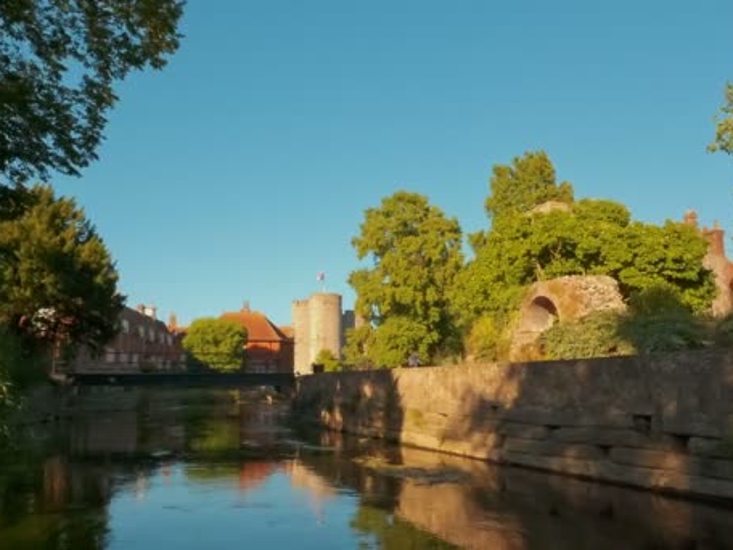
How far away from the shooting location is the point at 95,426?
3621cm

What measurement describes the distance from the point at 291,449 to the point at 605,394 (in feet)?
38.2

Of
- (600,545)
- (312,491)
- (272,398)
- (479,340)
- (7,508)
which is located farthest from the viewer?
(272,398)

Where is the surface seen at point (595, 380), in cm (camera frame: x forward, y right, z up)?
(1628, 497, -229)

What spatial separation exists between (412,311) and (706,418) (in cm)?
2923

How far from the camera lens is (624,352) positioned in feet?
60.4

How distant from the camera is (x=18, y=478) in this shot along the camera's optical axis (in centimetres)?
1559

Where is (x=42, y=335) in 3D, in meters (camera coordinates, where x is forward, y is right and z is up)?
(39.51, -17.49, -3.26)

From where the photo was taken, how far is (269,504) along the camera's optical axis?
508 inches

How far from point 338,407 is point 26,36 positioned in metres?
22.8

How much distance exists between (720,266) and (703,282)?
13.6 meters

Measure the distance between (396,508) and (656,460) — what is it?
537 centimetres

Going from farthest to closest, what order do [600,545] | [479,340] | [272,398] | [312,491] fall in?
[272,398] → [479,340] → [312,491] → [600,545]

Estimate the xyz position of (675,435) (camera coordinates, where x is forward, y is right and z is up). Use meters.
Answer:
(13.99, 5.75, -2.98)

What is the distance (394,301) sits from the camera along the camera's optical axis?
42387mm

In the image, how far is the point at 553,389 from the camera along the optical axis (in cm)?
1762

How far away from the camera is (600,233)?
31999 millimetres

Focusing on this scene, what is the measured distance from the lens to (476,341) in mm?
29737

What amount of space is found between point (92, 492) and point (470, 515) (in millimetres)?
7263

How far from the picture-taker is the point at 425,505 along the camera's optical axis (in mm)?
12727

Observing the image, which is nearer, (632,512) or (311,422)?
(632,512)

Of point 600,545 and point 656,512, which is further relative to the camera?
point 656,512

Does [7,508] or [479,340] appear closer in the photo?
[7,508]
